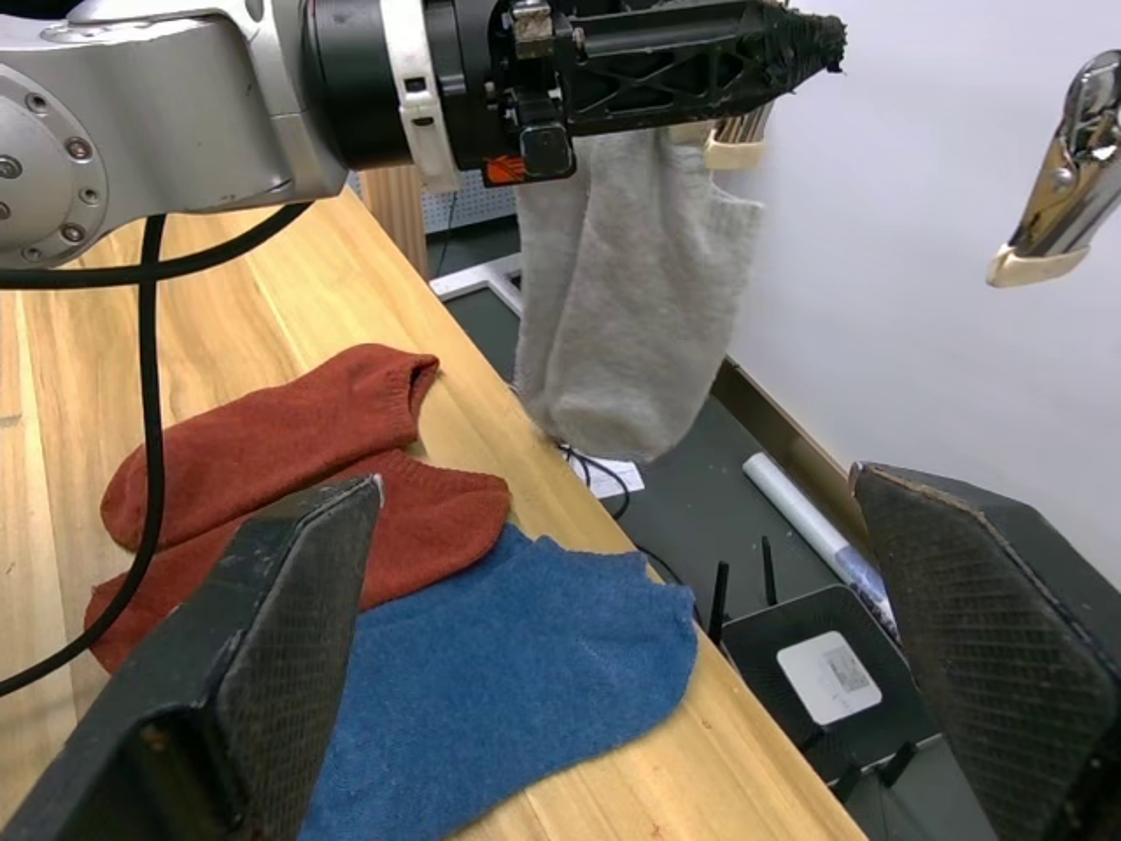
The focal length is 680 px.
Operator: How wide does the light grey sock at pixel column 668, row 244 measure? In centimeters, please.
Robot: about 6.7 cm
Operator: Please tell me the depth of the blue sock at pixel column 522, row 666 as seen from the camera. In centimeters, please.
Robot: about 27.2 cm
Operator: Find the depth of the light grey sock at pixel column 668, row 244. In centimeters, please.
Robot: about 25.9 cm
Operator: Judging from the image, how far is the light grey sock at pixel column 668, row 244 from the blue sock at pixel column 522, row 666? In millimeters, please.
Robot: about 176 mm
